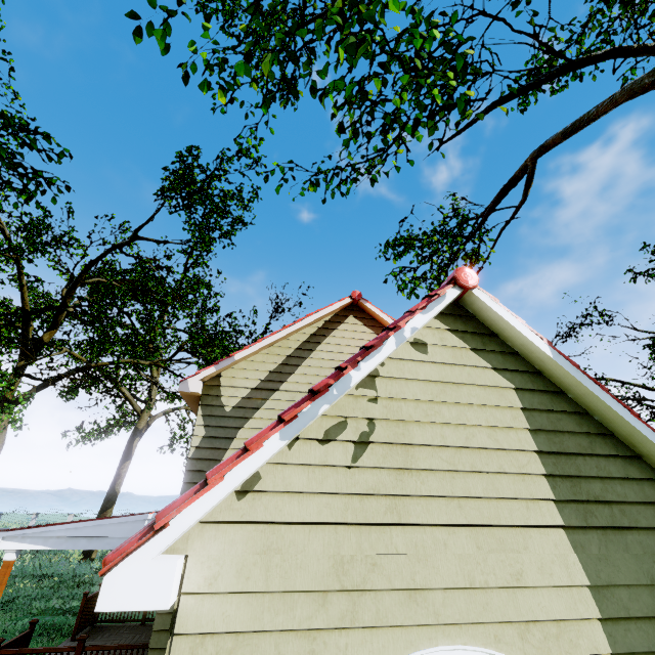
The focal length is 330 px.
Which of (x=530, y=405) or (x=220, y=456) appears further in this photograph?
(x=220, y=456)

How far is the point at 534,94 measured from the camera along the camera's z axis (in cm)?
1511

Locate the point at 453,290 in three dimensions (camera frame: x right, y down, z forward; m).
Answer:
(1.67, -0.49, 4.34)

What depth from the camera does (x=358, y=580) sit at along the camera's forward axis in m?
2.90

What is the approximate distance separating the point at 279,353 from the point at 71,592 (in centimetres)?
1603

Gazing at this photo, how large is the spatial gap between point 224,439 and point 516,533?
6.31m

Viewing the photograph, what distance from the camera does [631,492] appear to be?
381 cm

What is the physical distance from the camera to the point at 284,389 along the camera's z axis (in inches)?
341

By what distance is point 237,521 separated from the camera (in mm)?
2967

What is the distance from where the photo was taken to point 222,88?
679 centimetres

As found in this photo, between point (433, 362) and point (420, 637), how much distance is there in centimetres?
263

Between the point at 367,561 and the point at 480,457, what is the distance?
1.64 m

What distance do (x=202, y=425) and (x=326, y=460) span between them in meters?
5.56

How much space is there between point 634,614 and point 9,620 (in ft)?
57.8

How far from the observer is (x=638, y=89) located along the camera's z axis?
26.5 ft

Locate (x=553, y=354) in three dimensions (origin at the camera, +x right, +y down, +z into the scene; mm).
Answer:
(2859, 344, 4148)

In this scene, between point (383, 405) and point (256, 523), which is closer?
point (256, 523)

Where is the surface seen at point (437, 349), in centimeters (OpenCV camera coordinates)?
(142, 28, 422)

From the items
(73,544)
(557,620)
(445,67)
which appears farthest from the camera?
(445,67)

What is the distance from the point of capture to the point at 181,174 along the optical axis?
15.5m

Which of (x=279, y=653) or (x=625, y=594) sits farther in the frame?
(x=625, y=594)

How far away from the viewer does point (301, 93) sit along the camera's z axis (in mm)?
13164

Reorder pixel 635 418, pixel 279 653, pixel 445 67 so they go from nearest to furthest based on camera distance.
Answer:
1. pixel 279 653
2. pixel 635 418
3. pixel 445 67
